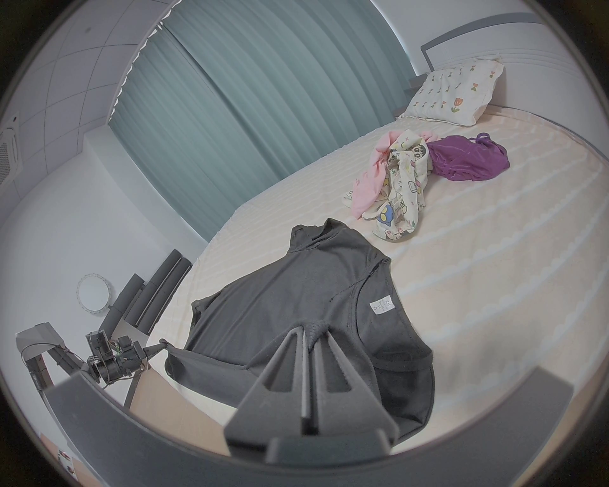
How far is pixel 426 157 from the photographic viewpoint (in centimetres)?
26.9

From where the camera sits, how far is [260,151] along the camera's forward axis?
58.90 inches

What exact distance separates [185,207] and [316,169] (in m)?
2.135

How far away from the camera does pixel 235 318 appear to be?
1.218 ft

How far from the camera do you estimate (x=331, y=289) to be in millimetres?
283

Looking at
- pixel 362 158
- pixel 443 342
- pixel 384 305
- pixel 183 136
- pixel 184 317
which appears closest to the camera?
pixel 443 342

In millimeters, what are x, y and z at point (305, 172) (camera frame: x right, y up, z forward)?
(9, 499, 1089)

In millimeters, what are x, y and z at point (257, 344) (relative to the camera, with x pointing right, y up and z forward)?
(-91, -195, 282)

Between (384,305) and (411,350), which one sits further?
(384,305)

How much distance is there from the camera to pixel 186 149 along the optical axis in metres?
1.508

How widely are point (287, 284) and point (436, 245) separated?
11.87 inches

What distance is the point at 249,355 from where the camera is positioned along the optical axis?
0.889 feet

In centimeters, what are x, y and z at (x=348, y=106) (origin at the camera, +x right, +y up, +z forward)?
(38.0, 118.3, 113.4)

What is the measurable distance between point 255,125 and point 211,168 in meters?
0.743

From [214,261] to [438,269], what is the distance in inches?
35.27

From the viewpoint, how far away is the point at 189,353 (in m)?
0.313

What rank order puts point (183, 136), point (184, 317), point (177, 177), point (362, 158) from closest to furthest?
point (184, 317), point (362, 158), point (183, 136), point (177, 177)

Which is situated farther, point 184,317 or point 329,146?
point 329,146

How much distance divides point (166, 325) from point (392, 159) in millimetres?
1058

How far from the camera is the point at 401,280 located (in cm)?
22.5

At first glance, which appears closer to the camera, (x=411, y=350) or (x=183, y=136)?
(x=411, y=350)

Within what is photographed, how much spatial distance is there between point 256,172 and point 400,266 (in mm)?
1759

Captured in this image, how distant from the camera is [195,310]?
0.477 m
